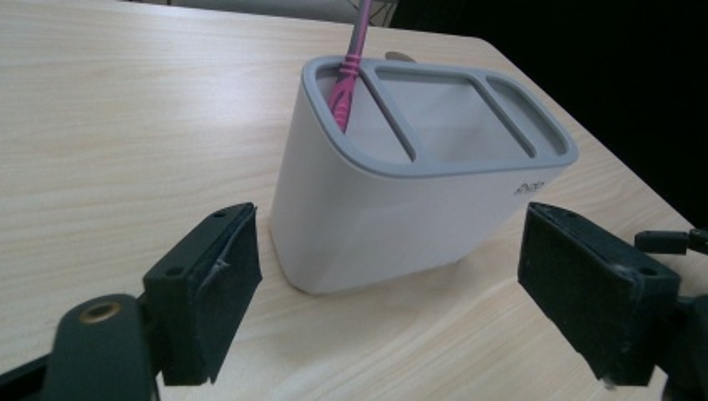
Does point (106, 176) appear deeper in the image than point (595, 182)? Yes or no?
Answer: No
Does this frame include the holder? Yes or no?
Answer: Yes
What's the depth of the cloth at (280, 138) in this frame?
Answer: This photo doesn't show any cloth.
How far does point (480, 136) sit from point (192, 216)?
Answer: They're about 19.3 cm apart.
